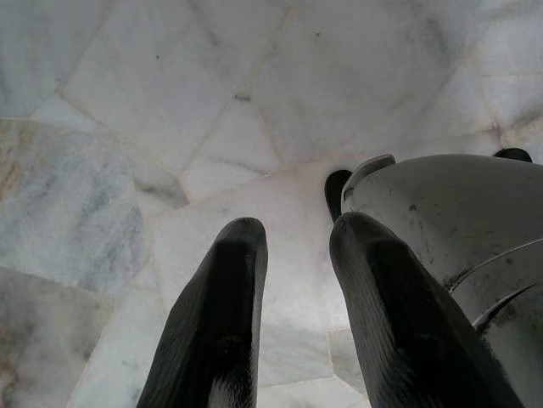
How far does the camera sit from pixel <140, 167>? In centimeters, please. 69.0cm
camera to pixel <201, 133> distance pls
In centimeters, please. 66.8cm
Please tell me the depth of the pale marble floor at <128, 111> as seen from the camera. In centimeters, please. 68.7cm
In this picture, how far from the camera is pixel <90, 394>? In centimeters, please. 73.6cm
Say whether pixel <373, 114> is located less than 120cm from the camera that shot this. yes
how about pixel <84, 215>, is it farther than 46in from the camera no
